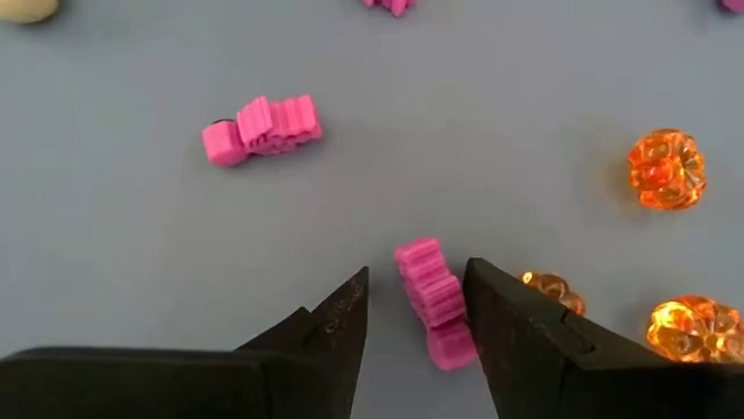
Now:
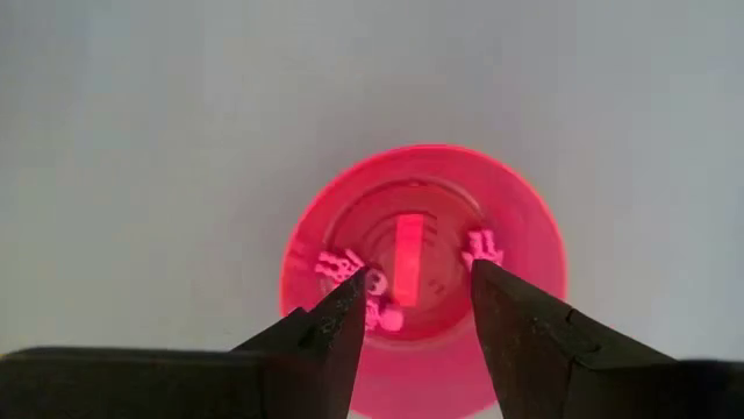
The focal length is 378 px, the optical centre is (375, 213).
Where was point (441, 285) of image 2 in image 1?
out of view
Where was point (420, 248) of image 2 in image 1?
out of view
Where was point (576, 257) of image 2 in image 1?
out of view
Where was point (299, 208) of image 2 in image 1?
out of view
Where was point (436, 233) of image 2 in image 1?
out of view
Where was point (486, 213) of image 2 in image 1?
out of view
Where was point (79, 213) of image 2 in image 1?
out of view
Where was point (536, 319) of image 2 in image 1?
on the gripper
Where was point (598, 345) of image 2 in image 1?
on the gripper
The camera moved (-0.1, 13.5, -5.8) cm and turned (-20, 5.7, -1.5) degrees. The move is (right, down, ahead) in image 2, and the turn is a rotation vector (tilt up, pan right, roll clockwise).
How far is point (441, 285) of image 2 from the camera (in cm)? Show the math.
Match in image 1: out of view, so can't triangulate
Estimated depth ≈ 19.5 cm
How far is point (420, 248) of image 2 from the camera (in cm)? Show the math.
Match in image 1: out of view, so can't triangulate
Estimated depth ≈ 19.1 cm
